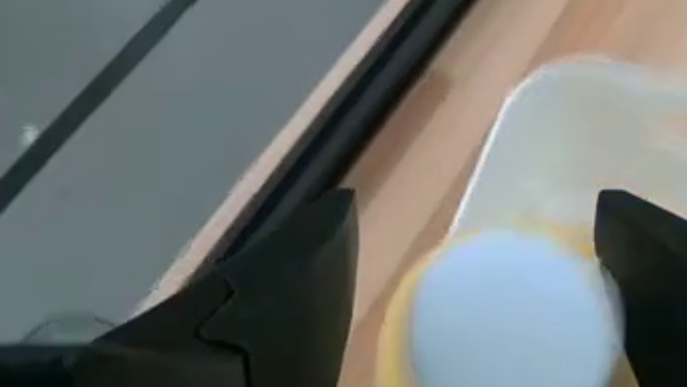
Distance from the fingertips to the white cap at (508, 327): 0.025 meters.
